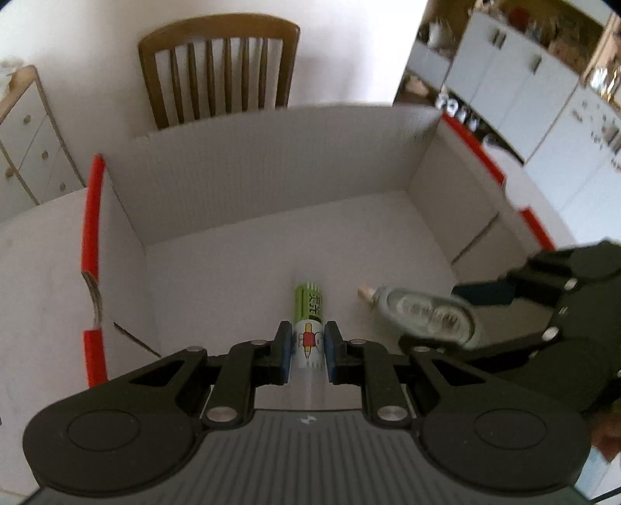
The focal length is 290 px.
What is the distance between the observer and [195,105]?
77.3cm

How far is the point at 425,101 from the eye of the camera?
2044 mm

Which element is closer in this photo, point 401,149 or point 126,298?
point 126,298

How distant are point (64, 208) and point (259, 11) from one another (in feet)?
2.489

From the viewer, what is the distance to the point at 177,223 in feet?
0.689

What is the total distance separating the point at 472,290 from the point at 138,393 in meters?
0.207

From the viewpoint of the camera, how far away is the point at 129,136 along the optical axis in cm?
77.9

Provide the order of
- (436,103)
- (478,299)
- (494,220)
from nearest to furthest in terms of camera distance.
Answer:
(478,299) → (494,220) → (436,103)

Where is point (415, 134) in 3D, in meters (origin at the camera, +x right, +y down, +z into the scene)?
(0.094, -0.106, 0.221)

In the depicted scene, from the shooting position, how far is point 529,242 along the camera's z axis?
171mm

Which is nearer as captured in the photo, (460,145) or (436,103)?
(460,145)

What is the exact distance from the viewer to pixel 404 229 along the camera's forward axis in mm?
265

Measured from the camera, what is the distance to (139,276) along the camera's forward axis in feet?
0.579

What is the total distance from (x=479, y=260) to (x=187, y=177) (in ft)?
0.809

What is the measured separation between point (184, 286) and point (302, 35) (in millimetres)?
879

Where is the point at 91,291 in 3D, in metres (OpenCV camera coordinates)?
(-0.089, 0.013, 0.096)

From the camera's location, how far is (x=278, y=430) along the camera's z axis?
0.054 m
